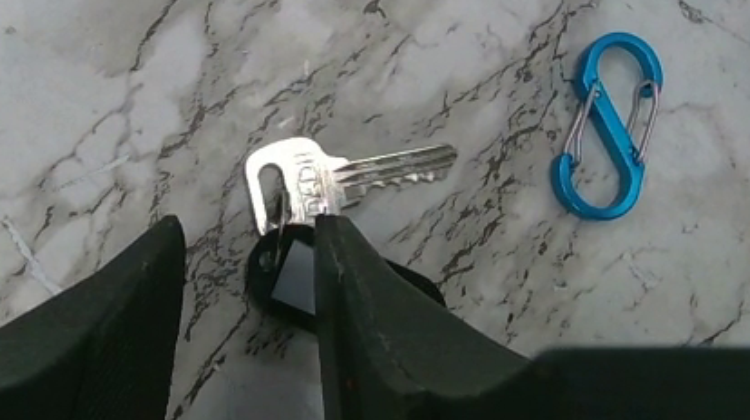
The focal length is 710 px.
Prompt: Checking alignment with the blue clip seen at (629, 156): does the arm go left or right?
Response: Right

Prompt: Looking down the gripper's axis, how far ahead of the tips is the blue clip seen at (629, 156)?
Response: 30mm

